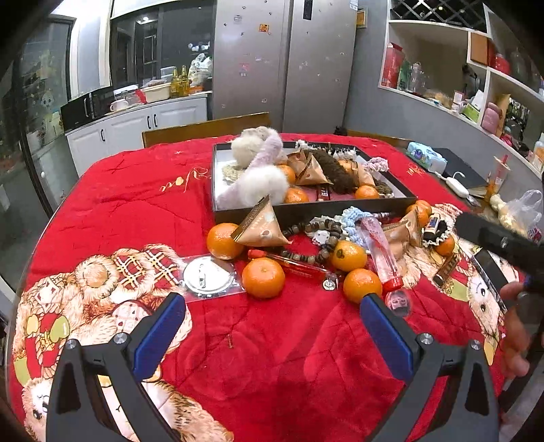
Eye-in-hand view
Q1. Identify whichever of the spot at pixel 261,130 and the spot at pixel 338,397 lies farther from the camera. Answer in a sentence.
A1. Given the spot at pixel 261,130 and the spot at pixel 338,397, the farther one from the lens is the spot at pixel 261,130.

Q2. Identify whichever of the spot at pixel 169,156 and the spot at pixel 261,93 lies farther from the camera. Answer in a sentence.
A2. Given the spot at pixel 169,156 and the spot at pixel 261,93, the farther one from the lens is the spot at pixel 261,93.

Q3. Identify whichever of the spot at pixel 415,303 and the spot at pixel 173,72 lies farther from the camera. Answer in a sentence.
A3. Given the spot at pixel 415,303 and the spot at pixel 173,72, the farther one from the lens is the spot at pixel 173,72.

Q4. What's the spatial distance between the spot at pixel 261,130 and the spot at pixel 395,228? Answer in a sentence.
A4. The spot at pixel 261,130 and the spot at pixel 395,228 sit about 24.9 centimetres from each other.

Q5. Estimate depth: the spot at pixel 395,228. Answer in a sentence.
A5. The spot at pixel 395,228 has a depth from the camera of 22.4 centimetres.

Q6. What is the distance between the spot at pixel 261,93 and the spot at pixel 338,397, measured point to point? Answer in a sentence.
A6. The segment joining the spot at pixel 261,93 and the spot at pixel 338,397 has a length of 134.0 centimetres.

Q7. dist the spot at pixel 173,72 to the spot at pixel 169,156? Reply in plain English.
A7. Straight-line distance, the spot at pixel 173,72 to the spot at pixel 169,156: 138.8 centimetres.

